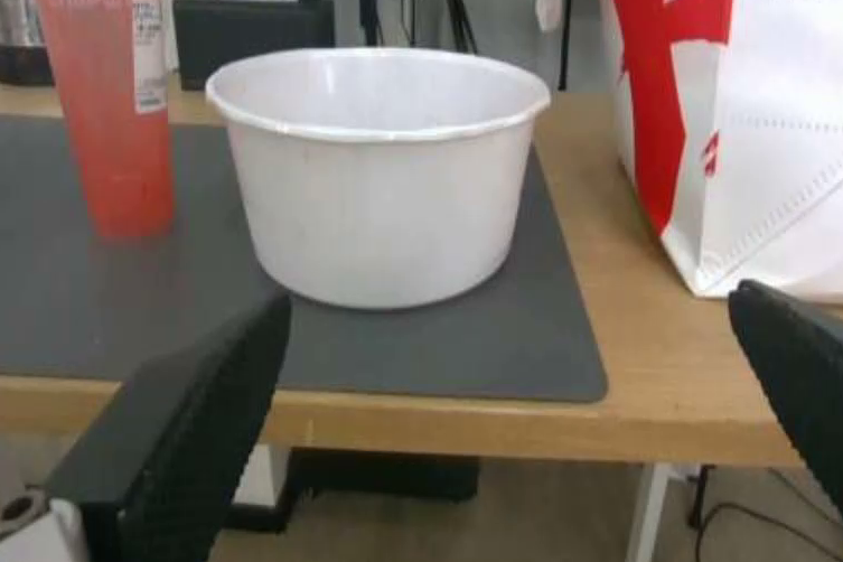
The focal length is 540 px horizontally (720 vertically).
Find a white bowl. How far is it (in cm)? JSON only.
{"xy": [378, 171], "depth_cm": 29.0}
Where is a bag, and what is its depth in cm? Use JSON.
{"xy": [823, 66], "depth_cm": 33.1}
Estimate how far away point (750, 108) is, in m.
0.344
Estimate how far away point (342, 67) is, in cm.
48.1
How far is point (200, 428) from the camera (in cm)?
8.3
